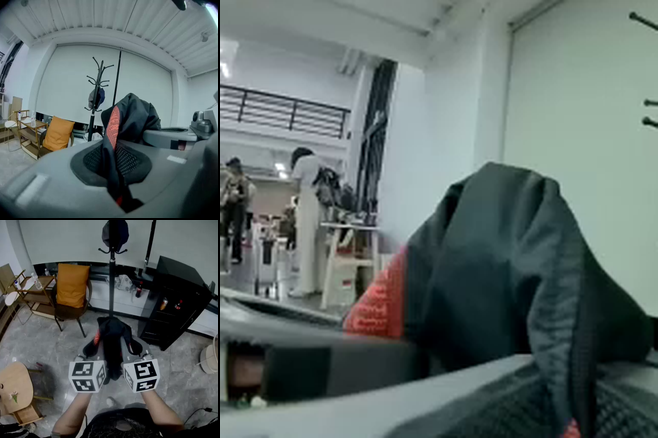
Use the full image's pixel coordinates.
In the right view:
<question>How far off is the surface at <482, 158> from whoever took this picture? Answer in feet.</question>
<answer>6.5 ft</answer>
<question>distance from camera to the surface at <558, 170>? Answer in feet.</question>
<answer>5.0 ft</answer>
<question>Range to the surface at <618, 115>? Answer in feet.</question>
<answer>3.9 ft</answer>
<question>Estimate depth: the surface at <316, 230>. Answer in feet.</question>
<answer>11.0 ft</answer>
